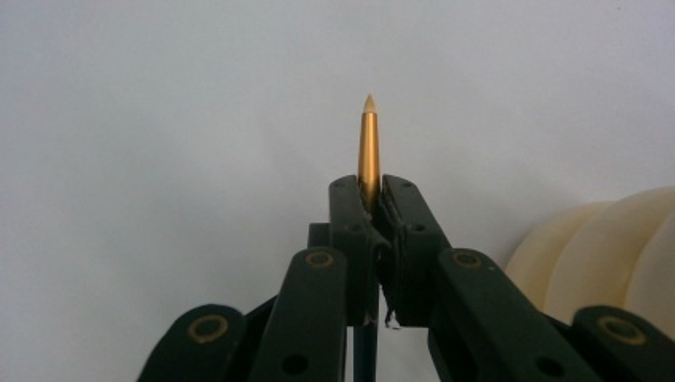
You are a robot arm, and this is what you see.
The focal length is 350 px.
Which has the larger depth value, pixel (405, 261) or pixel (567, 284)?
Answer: pixel (567, 284)
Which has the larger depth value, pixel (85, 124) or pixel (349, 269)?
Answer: pixel (85, 124)
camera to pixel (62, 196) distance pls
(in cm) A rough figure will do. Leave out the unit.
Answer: 16
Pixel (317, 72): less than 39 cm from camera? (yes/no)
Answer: yes
